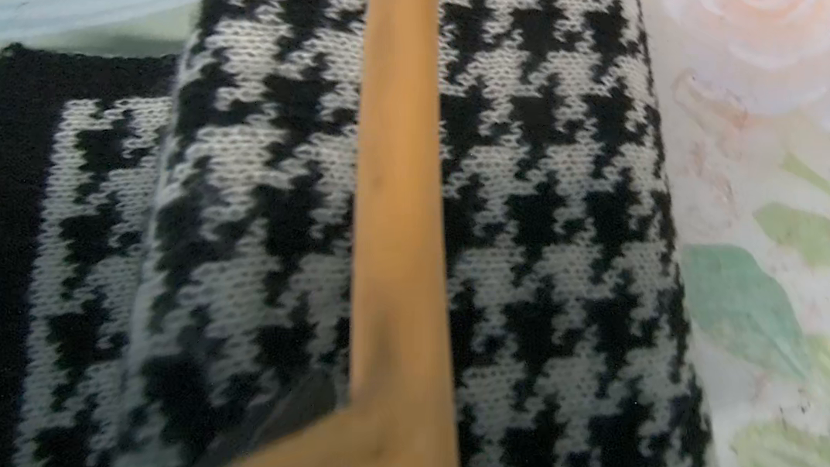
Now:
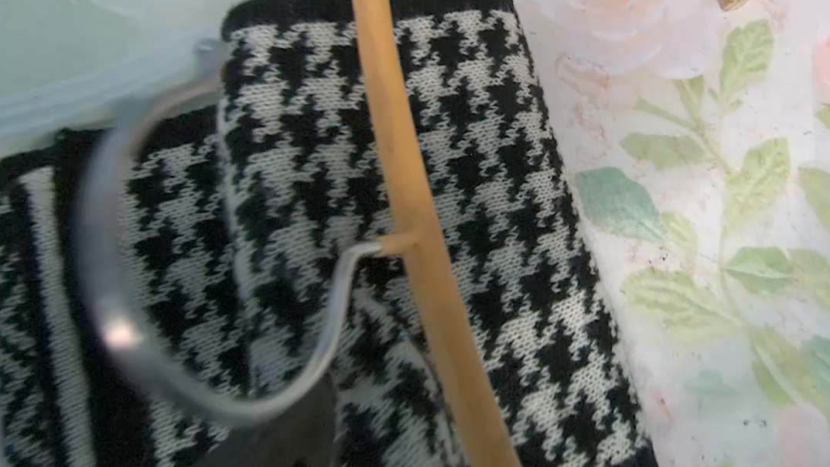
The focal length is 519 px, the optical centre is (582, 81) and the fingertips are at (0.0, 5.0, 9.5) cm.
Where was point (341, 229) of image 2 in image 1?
[321, 277]
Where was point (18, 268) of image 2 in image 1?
out of view
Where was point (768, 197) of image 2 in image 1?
out of view
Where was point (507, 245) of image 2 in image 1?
[578, 356]
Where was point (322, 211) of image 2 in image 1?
[296, 243]
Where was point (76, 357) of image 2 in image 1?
out of view
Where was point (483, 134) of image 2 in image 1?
[567, 166]
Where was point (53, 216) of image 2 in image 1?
out of view
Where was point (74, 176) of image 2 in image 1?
[12, 109]
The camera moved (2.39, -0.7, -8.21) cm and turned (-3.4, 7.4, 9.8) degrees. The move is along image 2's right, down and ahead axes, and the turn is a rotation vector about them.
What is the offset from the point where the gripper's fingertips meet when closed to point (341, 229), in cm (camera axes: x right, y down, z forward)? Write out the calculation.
Match in image 1: (321, 277)
Lens distortion: small
Without the rotation = (321, 277) rotated by (3.4, -7.4, -9.8) degrees = (276, 304)
Disparity in y = 304 − 229 = 75 px
Pixels from centre = 304 − 81 = 223 px
Depth = (focal length × move down − pixels from centre × move ahead) ÷ disparity = (519 × (-0.7) − 223 × (-8.21)) ÷ 75 = (-363.3 − (-1830.83)) ÷ 75 = 1467.53 ÷ 75 = 19.6 cm
Right of the camera ≈ -9.1 cm
Down from the camera ≈ 5.2 cm
From the fingertips = (right, down, depth) − fingertips = (-9.1, 5.2, 19.6) − (0.0, 5.0, 9.5) = (-9.1, 0.2, 10.1) cm
Between the fingers? no
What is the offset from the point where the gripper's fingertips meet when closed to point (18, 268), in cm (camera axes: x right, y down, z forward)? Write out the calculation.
Match in image 1: out of view, so can't triangulate
Estimated depth ≈ 20.7 cm
Right of the camera ≈ -22.6 cm
Down from the camera ≈ 6.9 cm
From the fingertips = (right, down, depth) − fingertips = (-22.6, 6.9, 20.7) − (0.0, 5.0, 9.5) = (-22.6, 1.9, 11.2) cm
Between the fingers? no
